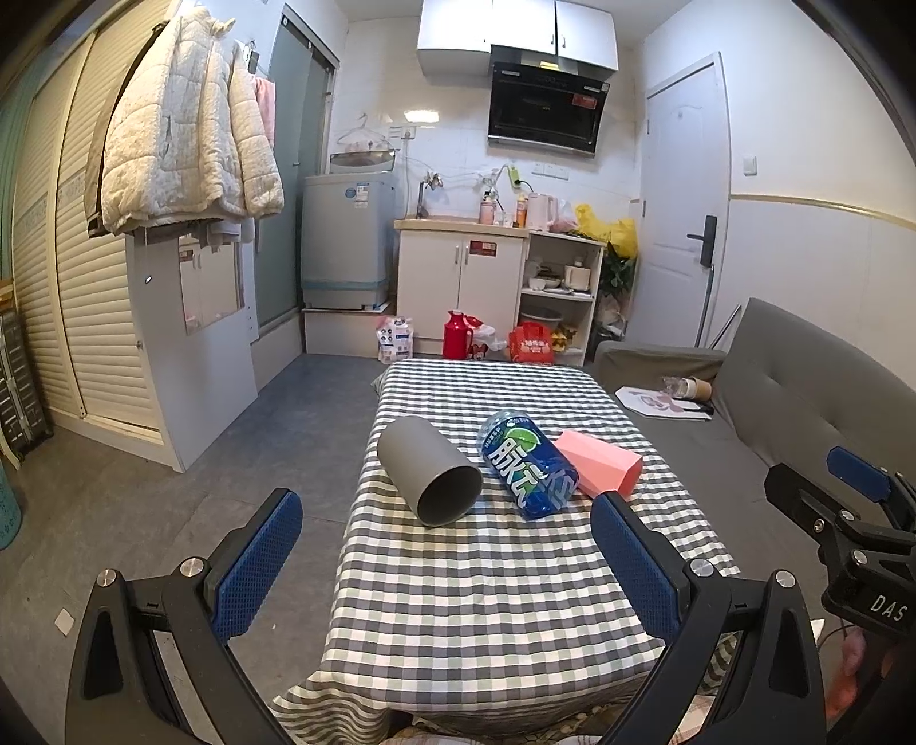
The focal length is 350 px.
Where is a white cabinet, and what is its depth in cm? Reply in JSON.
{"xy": [189, 344], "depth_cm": 99.7}
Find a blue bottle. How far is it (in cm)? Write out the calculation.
Location: (527, 466)
Opposite edges: (502, 479), (553, 444)
Span in the image = √((553 − 502)² + (479 − 444)²) = 62 px
Actual span ≈ 6.1 cm
Depth = focal length × actual span / span in the image = 350 × 6.1 / 62 = 34.4 cm
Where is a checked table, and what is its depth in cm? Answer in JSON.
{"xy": [493, 584], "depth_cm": 26.0}
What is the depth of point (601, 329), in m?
2.21
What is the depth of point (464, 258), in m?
1.89
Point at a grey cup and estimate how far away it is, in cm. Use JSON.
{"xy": [428, 469], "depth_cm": 29.8}
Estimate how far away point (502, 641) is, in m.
0.21
